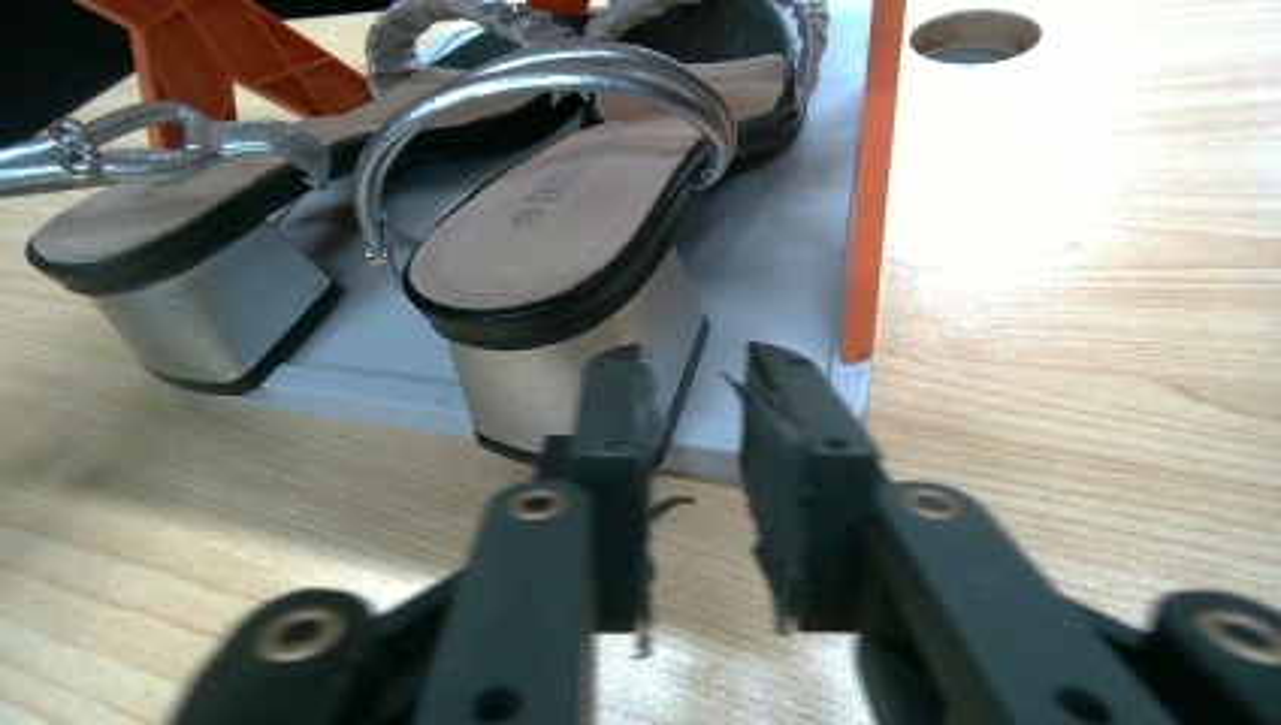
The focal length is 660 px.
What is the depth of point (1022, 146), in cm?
22.0
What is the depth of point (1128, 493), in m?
0.139
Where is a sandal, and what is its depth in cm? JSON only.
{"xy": [545, 279], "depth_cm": 12.7}
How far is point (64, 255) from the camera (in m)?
0.167
